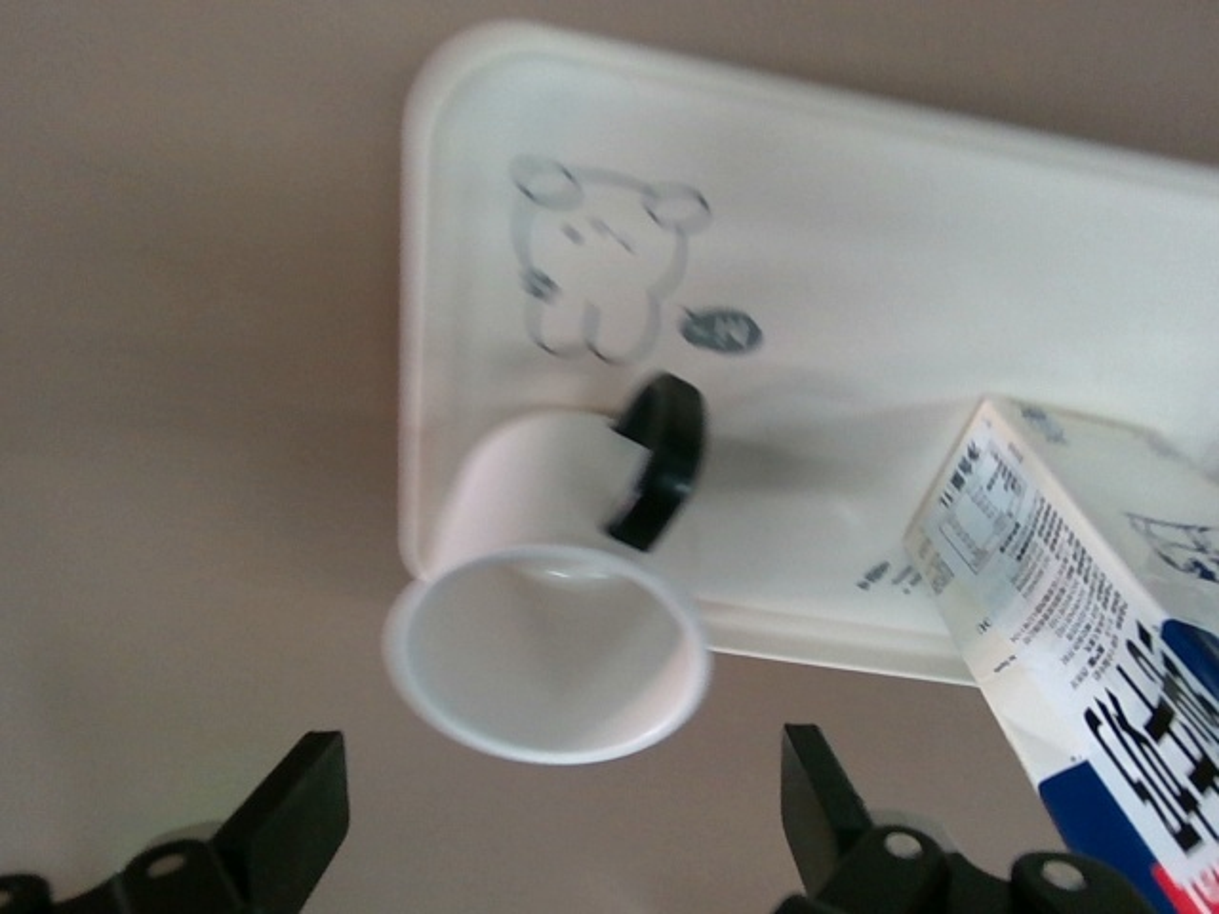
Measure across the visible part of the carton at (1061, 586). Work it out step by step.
Real size ≈ 13.6 cm
Edges: (1061, 412), (1061, 833)
Apparent size = 833 - 412 = 421 px
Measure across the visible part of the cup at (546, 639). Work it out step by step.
Real size ≈ 12.1 cm
Edges: (541, 413), (549, 763)
Apparent size = sqrt((549 - 541)^2 + (763 - 413)^2) = 350 px
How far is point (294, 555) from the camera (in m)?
0.316
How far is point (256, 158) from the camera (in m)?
0.228
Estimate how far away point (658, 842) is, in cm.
42.8
